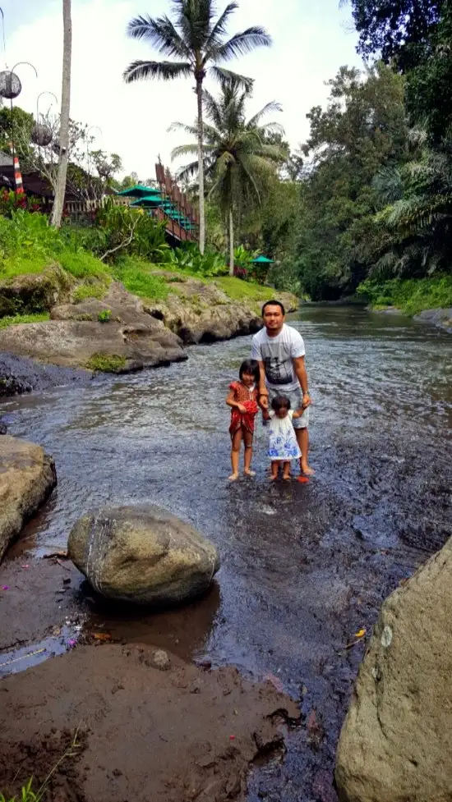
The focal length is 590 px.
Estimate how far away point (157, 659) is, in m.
2.994
